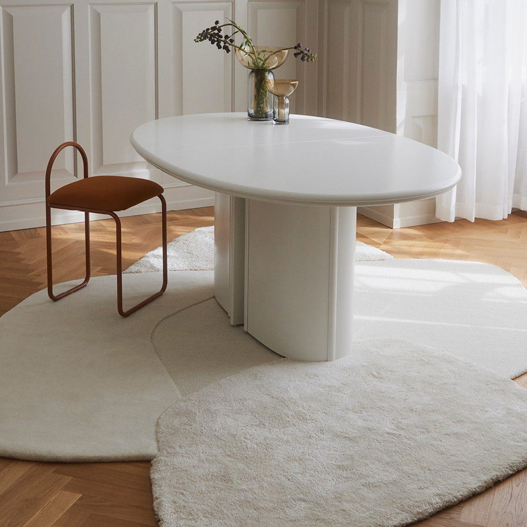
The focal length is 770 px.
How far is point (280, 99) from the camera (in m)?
2.984
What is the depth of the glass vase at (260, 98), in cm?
313.4
